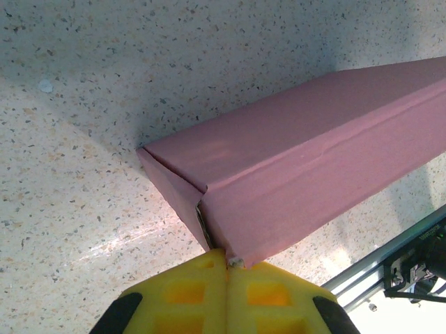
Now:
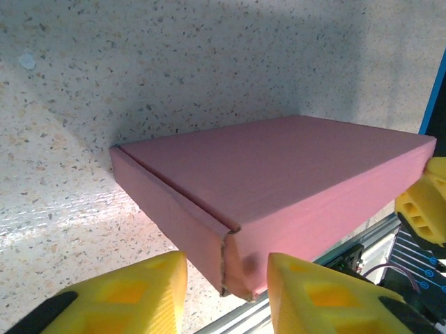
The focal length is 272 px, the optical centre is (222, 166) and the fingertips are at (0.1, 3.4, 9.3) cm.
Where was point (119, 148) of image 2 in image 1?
[142, 147]
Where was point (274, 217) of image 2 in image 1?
[251, 171]
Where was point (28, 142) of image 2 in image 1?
[64, 156]
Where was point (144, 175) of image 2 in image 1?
[152, 164]
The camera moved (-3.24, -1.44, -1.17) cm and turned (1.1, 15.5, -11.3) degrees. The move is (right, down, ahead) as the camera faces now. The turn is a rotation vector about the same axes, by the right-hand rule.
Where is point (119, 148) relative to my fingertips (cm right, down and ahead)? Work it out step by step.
In image 1: (142, 147)
Lens distortion: small
With the camera's turn undone = (142, 147) rotated by (-1.1, -15.5, 11.3) degrees = (59, 125)
Disparity in x = 59 - 119 = -60 px
Pixels from centre = 59 - 222 = -163 px
Depth = (focal length · move right - pixels from centre · move ahead) / disparity = (272 · (-3.24) - (-163) · (-1.17)) / (-60) = (-881.28 - 190.71) / (-60) = -1071.99 / (-60) = 17.9 cm
Right of the camera = (x - centre x) · depth / focal length = (119 - 222) · 17.9 / 272 = -6.8 cm
Down from the camera = (y - centre y) · depth / focal length = (148 - 166) · 17.9 / 272 = -1.2 cm
From the fingertips = (right, down, depth) - fingertips = (-6.8, -1.2, 17.9) - (0.1, 3.4, 9.3) = (-6.9, -4.6, 8.6) cm
Would the fingertips close on that exact spot? no
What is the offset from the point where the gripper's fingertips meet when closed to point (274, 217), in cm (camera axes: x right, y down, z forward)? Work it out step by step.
In image 1: (251, 171)
Lens distortion: small
With the camera's turn undone = (251, 171) rotated by (-1.1, -15.5, 11.3) degrees = (175, 175)
Disparity in x = 175 - 274 = -99 px
Pixels from centre = 175 - 222 = -47 px
Depth = (focal length · move right - pixels from centre · move ahead) / disparity = (272 · (-3.24) - (-47) · (-1.17)) / (-99) = (-881.28 - 54.99) / (-99) = -936.27 / (-99) = 9.5 cm
Right of the camera = (x - centre x) · depth / focal length = (274 - 222) · 9.5 / 272 = 1.8 cm
Down from the camera = (y - centre y) · depth / focal length = (217 - 166) · 9.5 / 272 = 1.8 cm
From the fingertips = (right, down, depth) - fingertips = (1.8, 1.8, 9.5) - (0.1, 3.4, 9.3) = (1.7, -1.6, 0.2) cm
Would the fingertips close on that exact spot? maybe
